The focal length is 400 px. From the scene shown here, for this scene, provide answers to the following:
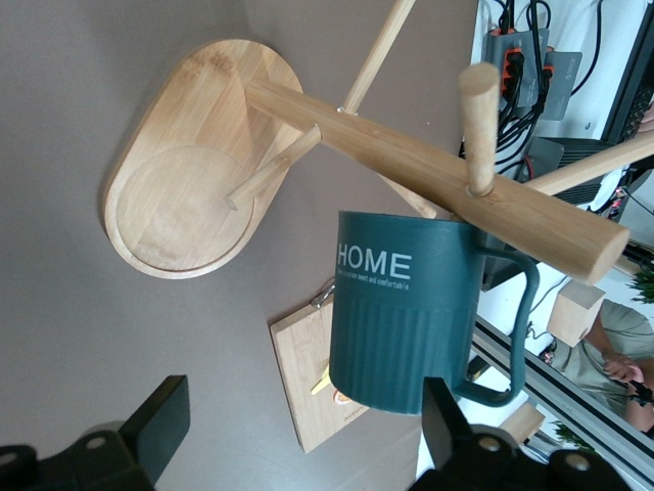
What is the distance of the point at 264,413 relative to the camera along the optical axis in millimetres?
582

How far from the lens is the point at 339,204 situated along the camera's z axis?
0.46 m

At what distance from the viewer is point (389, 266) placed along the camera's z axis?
18.6 centimetres

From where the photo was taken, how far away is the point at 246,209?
0.38 meters

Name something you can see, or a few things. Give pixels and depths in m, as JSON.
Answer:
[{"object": "cup", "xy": [404, 307], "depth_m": 0.186}]

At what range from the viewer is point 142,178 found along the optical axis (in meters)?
0.31

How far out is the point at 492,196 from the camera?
164 mm

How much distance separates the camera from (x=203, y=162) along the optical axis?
333mm

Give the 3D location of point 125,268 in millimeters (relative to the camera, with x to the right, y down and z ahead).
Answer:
(-181, 16, 347)

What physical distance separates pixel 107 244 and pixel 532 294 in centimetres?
31.6

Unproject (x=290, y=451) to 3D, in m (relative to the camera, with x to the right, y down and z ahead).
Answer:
(-0.069, 0.350, 0.684)

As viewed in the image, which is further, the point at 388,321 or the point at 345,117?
the point at 345,117

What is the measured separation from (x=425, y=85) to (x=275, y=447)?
58.5cm

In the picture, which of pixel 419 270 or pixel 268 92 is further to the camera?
pixel 268 92

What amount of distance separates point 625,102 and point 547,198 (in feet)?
2.79

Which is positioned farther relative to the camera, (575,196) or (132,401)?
(575,196)

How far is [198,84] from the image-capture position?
0.30m

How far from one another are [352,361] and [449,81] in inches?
15.67
